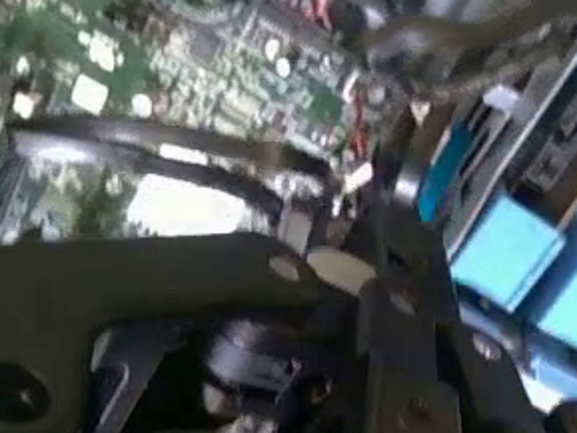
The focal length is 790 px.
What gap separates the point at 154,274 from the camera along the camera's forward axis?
97 mm

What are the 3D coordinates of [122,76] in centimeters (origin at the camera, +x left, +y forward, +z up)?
(7.0, 35.4, 5.9)

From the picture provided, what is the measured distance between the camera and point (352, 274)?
0.12 metres

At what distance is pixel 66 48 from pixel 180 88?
5.1cm

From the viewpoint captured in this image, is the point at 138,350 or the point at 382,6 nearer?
the point at 138,350

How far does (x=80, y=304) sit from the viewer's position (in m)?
0.09

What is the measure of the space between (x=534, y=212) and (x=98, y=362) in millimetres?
145

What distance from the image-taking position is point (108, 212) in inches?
14.84

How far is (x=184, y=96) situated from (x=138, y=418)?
0.873 feet

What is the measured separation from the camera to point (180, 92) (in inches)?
13.84

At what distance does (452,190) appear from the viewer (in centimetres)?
25.5

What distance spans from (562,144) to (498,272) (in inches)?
1.48

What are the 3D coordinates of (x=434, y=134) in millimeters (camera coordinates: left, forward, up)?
(-44, 235, 24)

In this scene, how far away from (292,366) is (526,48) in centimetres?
14.0

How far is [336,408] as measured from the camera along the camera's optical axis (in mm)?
92

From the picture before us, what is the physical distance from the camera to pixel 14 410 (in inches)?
2.86

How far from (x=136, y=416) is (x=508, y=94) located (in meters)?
0.18

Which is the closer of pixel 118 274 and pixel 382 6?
pixel 118 274

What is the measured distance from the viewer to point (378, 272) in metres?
0.12

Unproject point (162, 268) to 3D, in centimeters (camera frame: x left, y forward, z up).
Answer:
(1.5, 9.9, -0.7)
